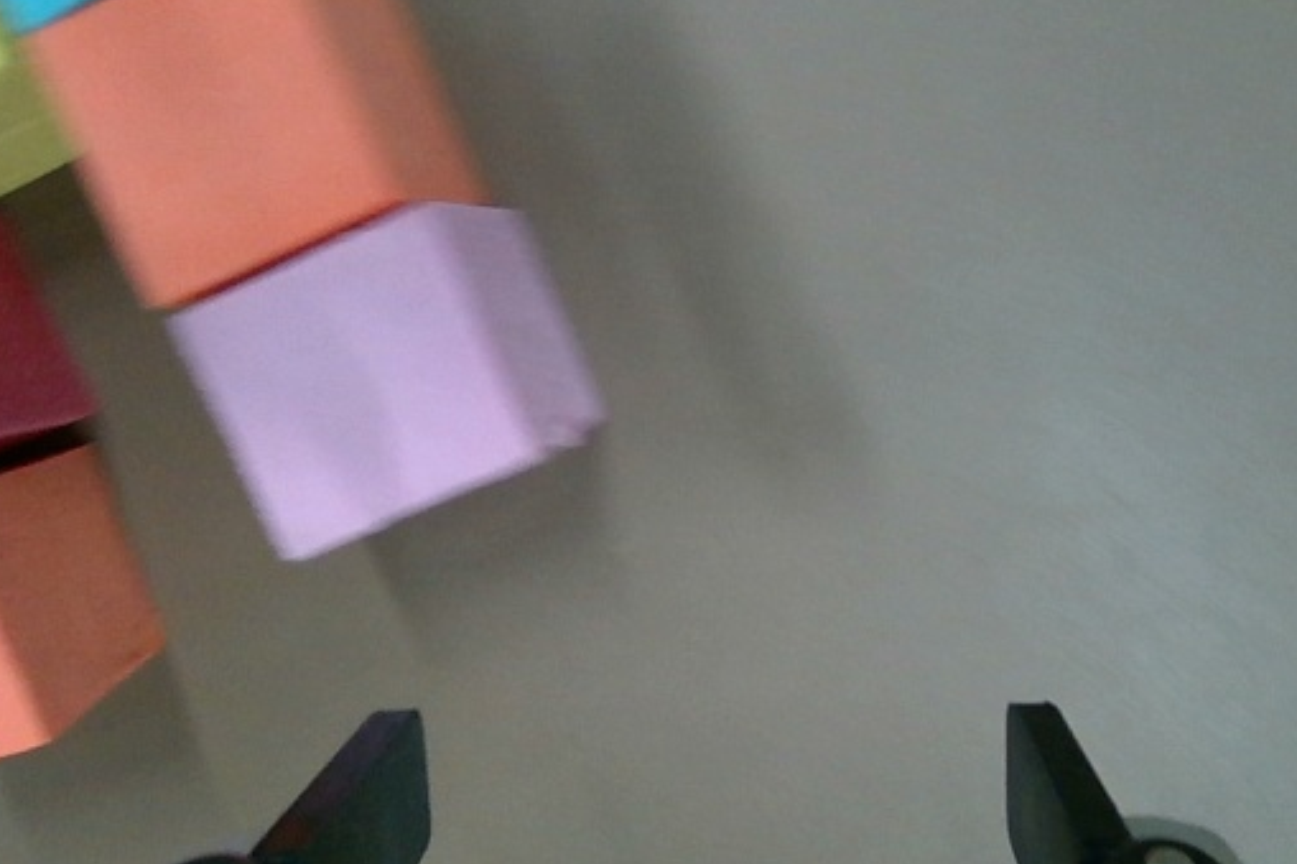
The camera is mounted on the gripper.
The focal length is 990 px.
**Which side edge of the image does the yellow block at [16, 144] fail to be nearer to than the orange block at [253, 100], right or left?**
right

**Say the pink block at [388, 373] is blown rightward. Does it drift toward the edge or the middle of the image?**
the middle

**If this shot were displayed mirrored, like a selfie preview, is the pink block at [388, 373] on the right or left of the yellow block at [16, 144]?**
left

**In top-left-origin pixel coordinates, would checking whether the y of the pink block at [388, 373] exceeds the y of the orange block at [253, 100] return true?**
yes

